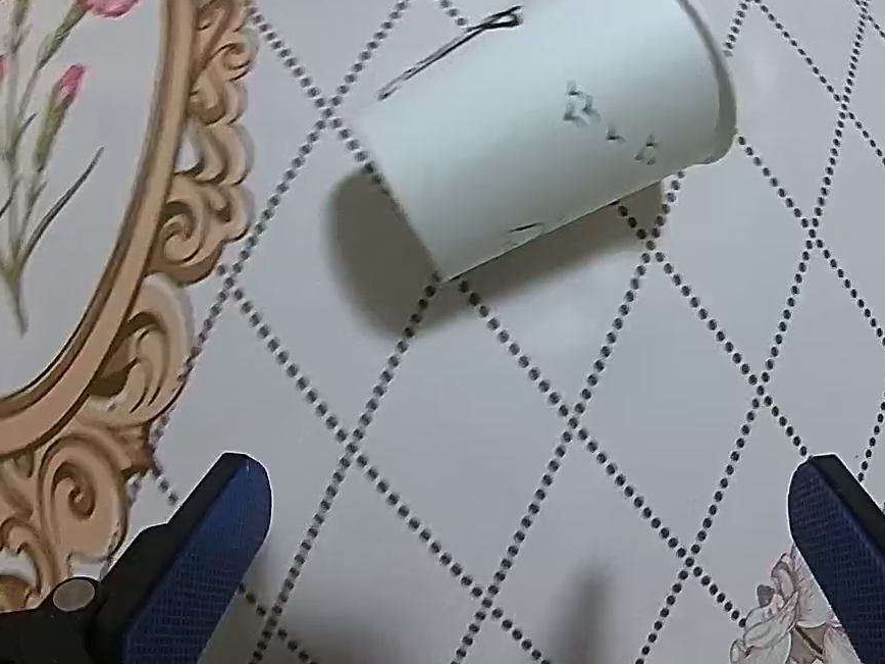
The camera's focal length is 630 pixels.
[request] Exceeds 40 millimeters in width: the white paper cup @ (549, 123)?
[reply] yes
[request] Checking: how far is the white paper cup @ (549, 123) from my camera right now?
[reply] Looks like 5.6 inches.
